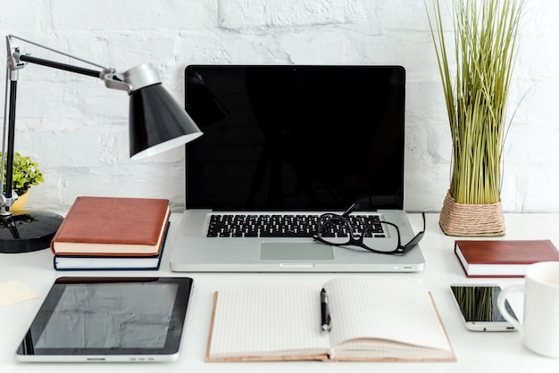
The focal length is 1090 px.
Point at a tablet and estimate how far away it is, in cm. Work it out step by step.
Pixel: (109, 321)
Edge pixels: (23, 337), (186, 309)
Apparent size = sqrt((186 - 23)**2 + (337 - 309)**2) = 165 px
Physical size ~ 21.0 cm
Distance = focal length * physical size / apparent size = 1090 * 21.0 / 165 = 138.7 cm
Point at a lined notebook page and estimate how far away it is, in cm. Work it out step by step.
Pixel: (385, 317)
Edge pixels: (329, 300), (446, 335)
Apparent size = sqrt((446 - 329)**2 + (335 - 300)**2) = 122 px
Physical size ~ 15.3 cm
Distance = focal length * physical size / apparent size = 1090 * 15.3 / 122 = 136.7 cm
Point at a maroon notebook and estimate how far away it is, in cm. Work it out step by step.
Pixel: (112, 227)
Edge pixels: (54, 235), (168, 219)
Apparent size = sqrt((168 - 54)**2 + (235 - 219)**2) = 115 px
Physical size ~ 16.3 cm
Distance = focal length * physical size / apparent size = 1090 * 16.3 / 115 = 154.5 cm
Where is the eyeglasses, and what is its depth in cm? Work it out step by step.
Pixel: (360, 232)
Edge pixels: (317, 226), (420, 240)
Apparent size = sqrt((420 - 317)**2 + (240 - 226)**2) = 104 px
Physical size ~ 15.4 cm
Distance = focal length * physical size / apparent size = 1090 * 15.4 / 104 = 161.4 cm
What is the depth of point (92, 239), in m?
1.521
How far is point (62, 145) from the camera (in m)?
1.751
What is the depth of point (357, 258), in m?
1.538
